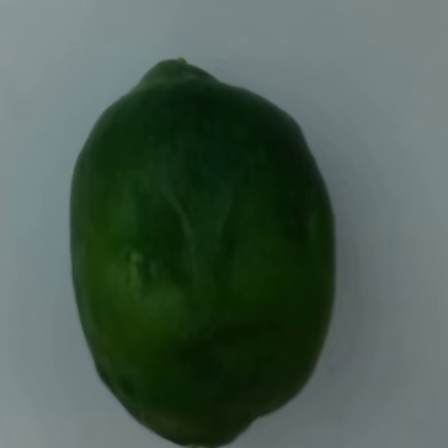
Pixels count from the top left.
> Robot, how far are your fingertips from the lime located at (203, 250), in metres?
The fingertips are 0.033 metres from the lime located at (203, 250).
